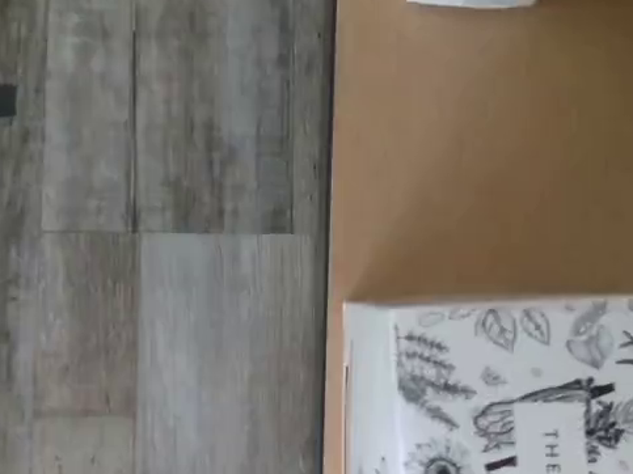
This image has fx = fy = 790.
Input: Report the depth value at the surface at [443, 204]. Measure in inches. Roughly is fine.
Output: Around 14 in
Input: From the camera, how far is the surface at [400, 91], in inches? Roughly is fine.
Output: Around 14 in
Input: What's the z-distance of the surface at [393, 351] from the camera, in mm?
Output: Around 172 mm
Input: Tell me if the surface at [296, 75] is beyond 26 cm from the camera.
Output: Yes
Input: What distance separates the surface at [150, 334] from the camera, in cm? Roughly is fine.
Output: Around 42 cm
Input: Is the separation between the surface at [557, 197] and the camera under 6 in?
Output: No
